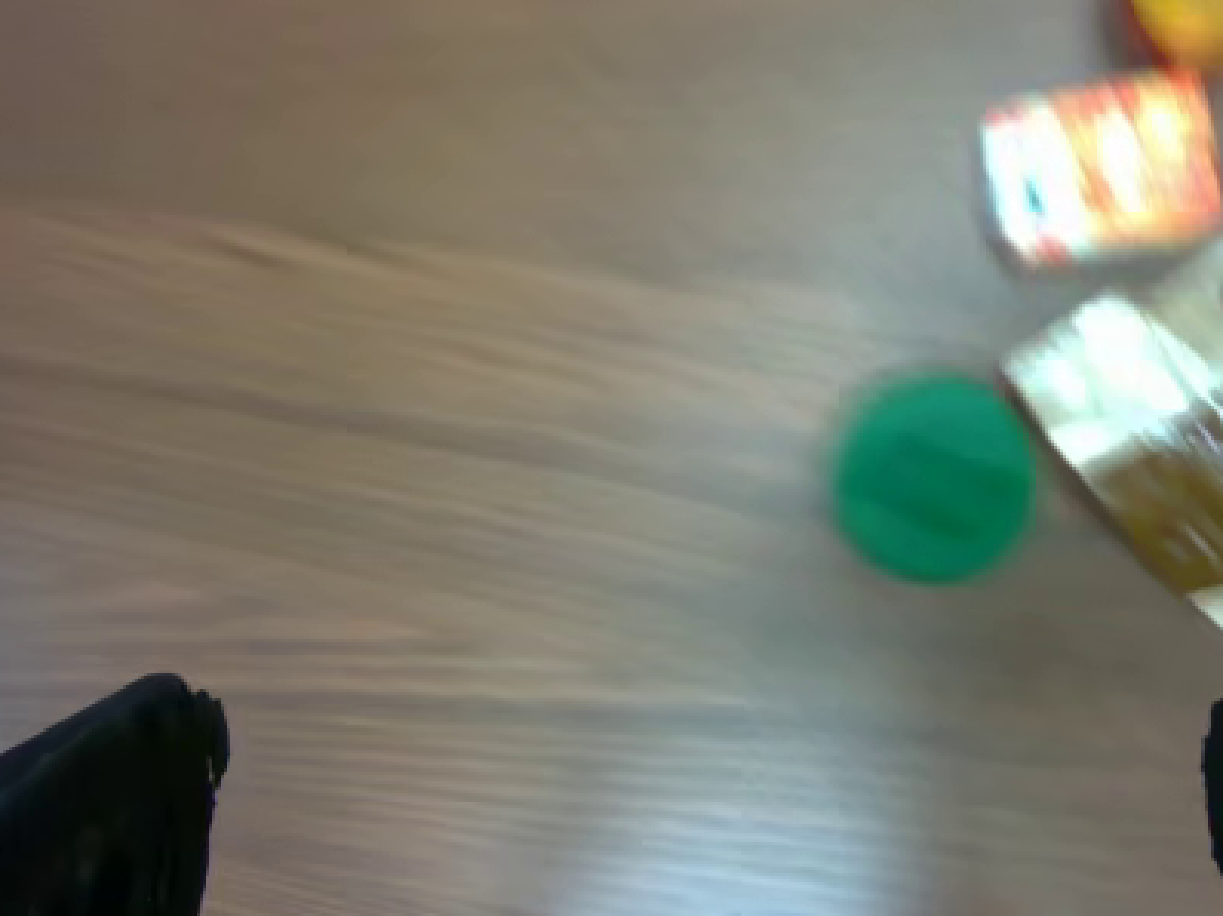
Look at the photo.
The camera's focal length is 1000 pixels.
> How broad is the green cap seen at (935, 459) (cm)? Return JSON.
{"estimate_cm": 6.3}
